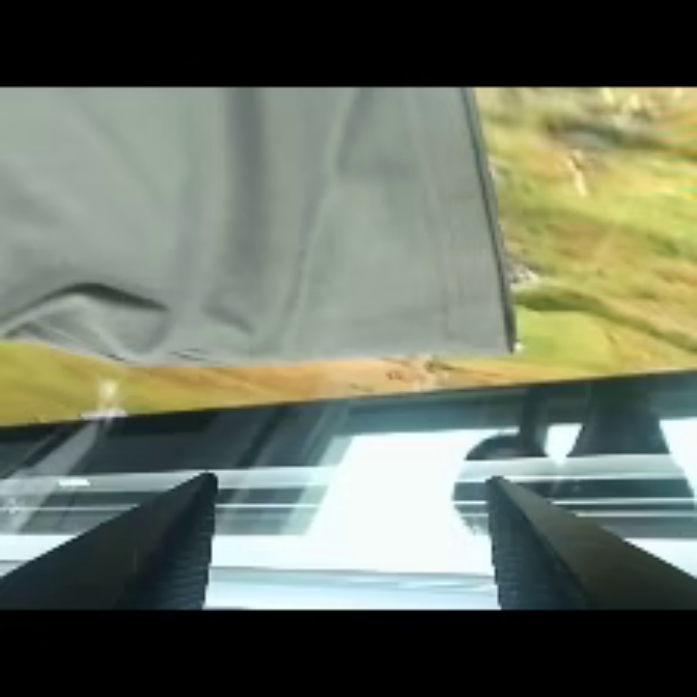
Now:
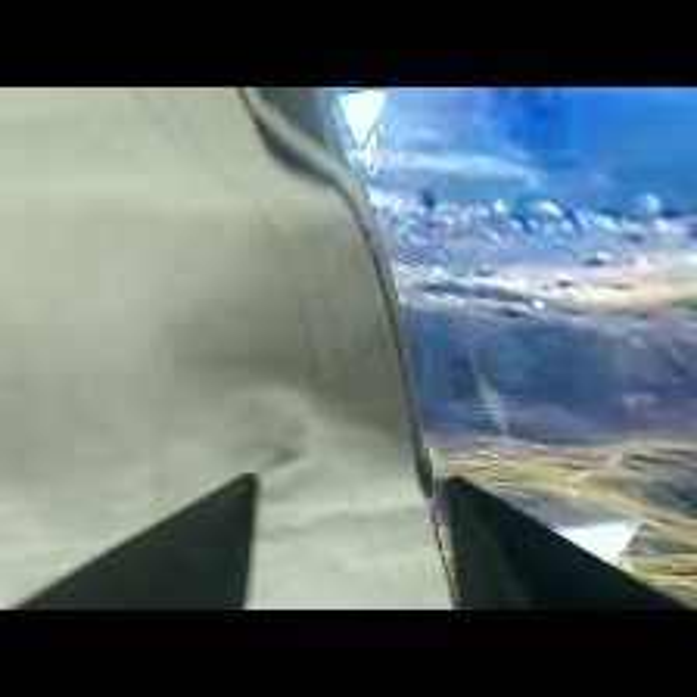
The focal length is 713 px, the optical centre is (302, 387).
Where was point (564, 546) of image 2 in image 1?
on the gripper
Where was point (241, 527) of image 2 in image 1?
on the gripper
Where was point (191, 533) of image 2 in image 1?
on the gripper
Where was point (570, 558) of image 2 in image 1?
on the gripper
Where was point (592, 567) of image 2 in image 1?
on the gripper
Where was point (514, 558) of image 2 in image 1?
on the gripper
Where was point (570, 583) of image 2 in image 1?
on the gripper
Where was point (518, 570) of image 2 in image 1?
on the gripper
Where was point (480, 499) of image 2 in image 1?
on the gripper
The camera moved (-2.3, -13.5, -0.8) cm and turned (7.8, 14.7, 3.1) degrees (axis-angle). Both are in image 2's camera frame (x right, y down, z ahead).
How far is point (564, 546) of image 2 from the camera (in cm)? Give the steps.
Match in image 1: it moves with the camera, so can't triangulate
Depth by eye ≈ 12.5 cm
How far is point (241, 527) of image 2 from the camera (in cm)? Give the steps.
Match in image 1: it moves with the camera, so can't triangulate
Depth by eye ≈ 15.1 cm
